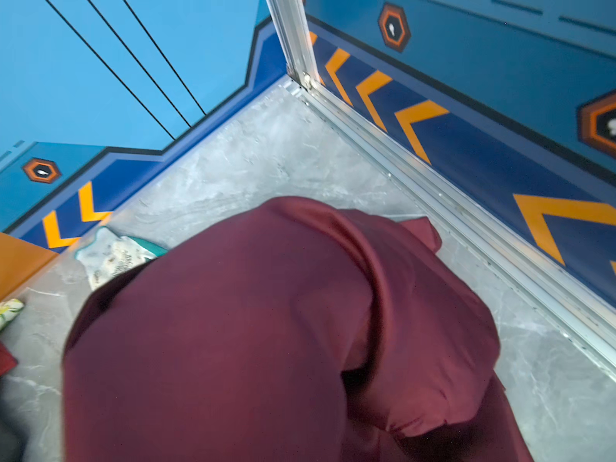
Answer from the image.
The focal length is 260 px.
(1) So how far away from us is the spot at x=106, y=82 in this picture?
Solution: Its depth is about 0.341 meters.
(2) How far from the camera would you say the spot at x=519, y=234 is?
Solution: Close to 0.313 meters.
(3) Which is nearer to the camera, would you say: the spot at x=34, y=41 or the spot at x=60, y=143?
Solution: The spot at x=34, y=41 sits closer.
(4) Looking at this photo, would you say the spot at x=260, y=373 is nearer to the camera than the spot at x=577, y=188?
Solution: Yes.
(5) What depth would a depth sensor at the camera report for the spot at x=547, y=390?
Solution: 0.223 meters from the camera.
